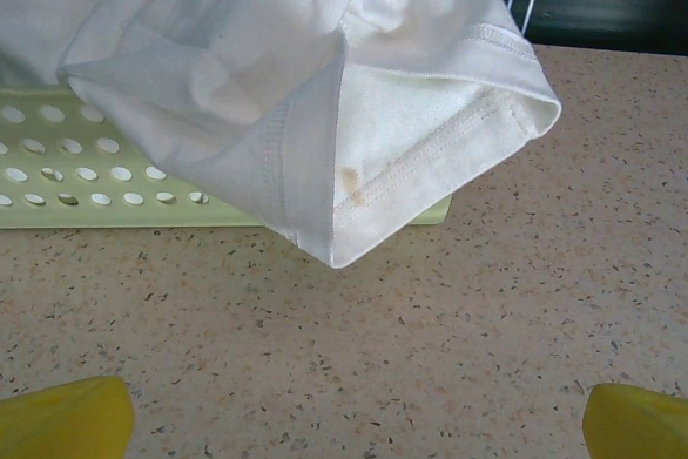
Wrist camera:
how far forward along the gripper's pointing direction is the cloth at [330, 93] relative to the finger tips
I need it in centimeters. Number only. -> 6.8
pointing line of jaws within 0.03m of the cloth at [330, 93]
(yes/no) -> No.
